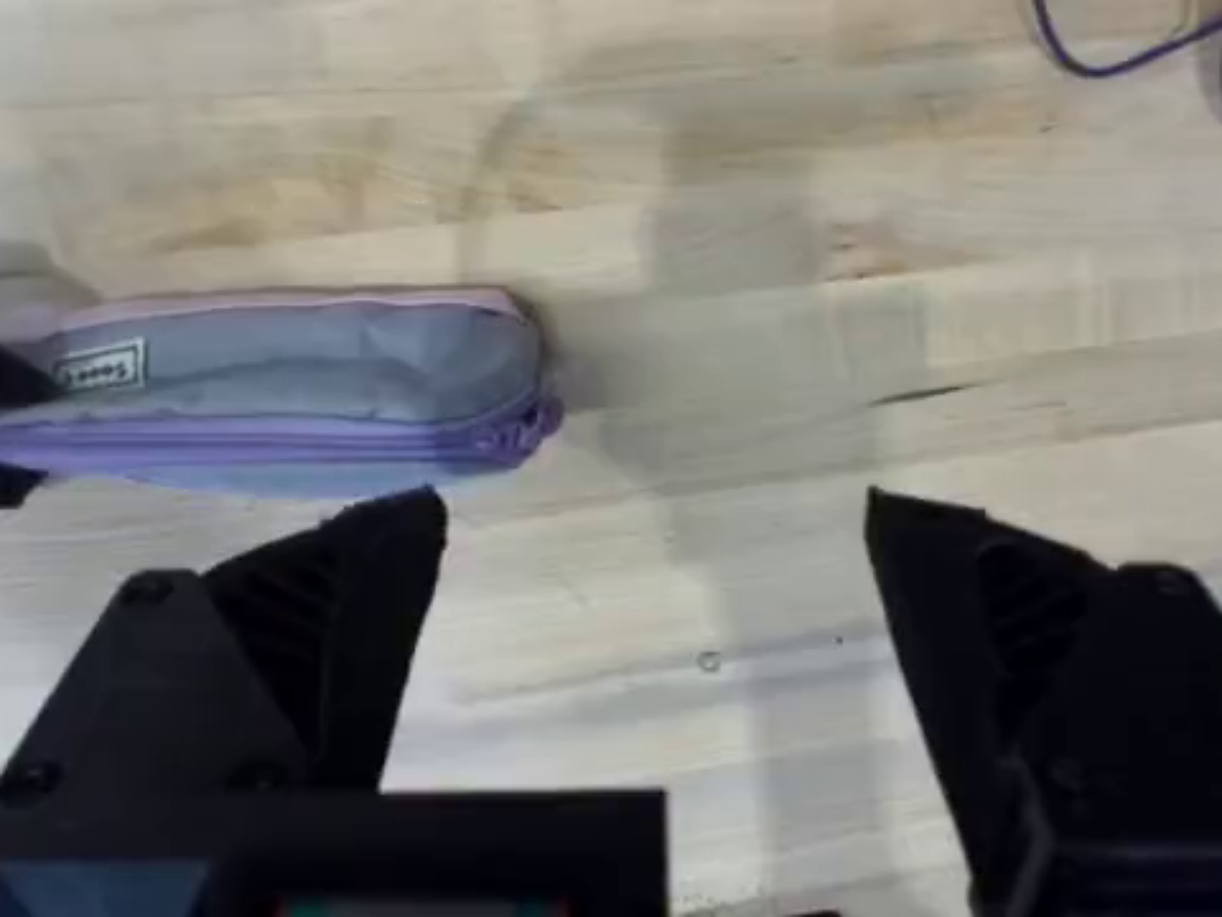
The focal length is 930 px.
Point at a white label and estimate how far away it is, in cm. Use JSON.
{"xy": [110, 368], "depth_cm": 34.2}
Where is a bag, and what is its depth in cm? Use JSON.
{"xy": [319, 393], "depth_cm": 32.3}
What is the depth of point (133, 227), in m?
0.389
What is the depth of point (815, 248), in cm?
42.1
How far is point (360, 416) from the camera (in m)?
0.321
